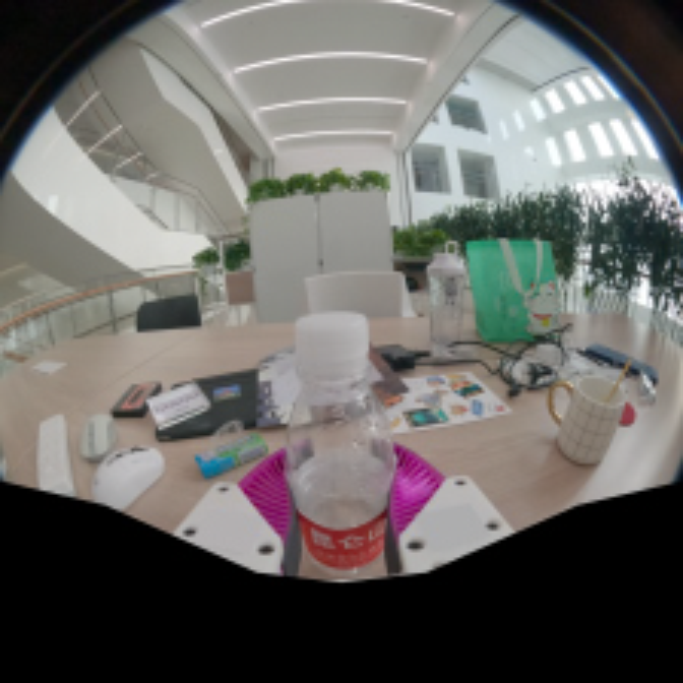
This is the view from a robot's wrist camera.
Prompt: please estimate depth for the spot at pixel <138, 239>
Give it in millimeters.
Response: around 2771 millimeters

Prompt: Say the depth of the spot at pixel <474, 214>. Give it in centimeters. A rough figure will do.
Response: around 346 centimeters

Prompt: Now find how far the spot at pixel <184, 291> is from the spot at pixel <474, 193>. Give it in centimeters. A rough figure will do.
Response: around 626 centimeters

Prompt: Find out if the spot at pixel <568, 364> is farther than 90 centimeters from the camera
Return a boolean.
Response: false

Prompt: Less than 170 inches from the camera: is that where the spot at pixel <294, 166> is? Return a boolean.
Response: false

